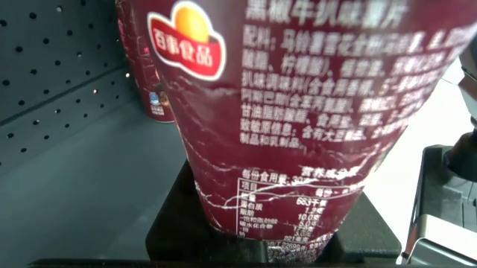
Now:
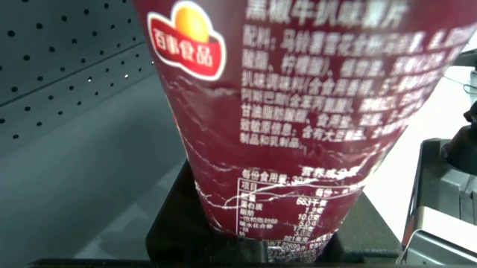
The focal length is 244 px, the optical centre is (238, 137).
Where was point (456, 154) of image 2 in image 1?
[458, 161]
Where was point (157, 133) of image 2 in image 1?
[161, 144]
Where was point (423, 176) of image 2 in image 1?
[426, 184]
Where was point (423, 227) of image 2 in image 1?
[426, 235]
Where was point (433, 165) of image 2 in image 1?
[435, 172]
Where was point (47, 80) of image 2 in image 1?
[53, 92]
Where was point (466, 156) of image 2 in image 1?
[469, 164]
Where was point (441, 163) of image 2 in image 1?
[443, 170]
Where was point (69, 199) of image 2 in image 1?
[75, 213]
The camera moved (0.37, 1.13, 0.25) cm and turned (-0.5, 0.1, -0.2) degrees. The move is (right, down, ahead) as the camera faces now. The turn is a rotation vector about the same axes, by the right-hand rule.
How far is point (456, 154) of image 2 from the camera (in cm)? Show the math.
Same point in image 1: (458, 161)
Lens distortion: small
With the camera's turn undone = (458, 161) rotated by (0.5, -0.1, 0.2) degrees = (457, 160)
Shift in y = 160 − 154 = 6 px, too small to triangulate
Depth by eye ≈ 43.7 cm
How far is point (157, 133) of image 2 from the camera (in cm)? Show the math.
Same point in image 1: (161, 144)
Lens distortion: small
With the camera's turn undone = (161, 144) rotated by (0.5, -0.1, 0.2) degrees = (161, 142)
Shift in y = 142 − 133 = 9 px, too small to triangulate
Depth by eye ≈ 30.7 cm
